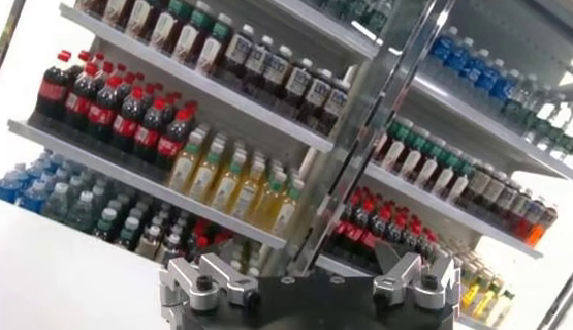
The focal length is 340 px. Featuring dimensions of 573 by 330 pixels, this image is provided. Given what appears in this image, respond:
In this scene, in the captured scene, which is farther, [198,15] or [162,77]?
[162,77]

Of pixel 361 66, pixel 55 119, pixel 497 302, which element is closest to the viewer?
pixel 55 119

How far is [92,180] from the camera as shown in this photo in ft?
3.851

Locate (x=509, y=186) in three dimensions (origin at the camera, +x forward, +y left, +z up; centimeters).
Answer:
(129.0, -84.8, -8.2)

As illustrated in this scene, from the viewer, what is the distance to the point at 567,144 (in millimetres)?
1328

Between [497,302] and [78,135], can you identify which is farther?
[497,302]

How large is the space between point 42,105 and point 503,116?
155.8 centimetres

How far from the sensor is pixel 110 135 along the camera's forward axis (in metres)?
1.017

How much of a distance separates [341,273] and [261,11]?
98.9cm

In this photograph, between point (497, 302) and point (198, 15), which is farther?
point (497, 302)

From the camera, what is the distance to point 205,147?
3.695 feet

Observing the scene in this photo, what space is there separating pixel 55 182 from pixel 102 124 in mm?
288

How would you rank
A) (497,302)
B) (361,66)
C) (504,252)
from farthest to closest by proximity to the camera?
(504,252) > (497,302) > (361,66)

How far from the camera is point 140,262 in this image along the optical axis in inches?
20.96

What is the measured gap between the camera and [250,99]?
104.9 centimetres

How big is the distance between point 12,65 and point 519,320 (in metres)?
2.799

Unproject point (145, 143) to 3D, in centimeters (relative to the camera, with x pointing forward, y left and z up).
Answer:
(102.2, 42.6, 6.5)

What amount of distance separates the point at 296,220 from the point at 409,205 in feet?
2.200

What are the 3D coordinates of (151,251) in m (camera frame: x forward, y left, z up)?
(1.069, 0.426, -0.273)

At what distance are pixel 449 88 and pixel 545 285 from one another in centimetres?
134.5

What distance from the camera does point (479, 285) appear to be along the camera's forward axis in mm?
1308

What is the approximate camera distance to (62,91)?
96.4cm

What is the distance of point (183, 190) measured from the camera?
1.075 m
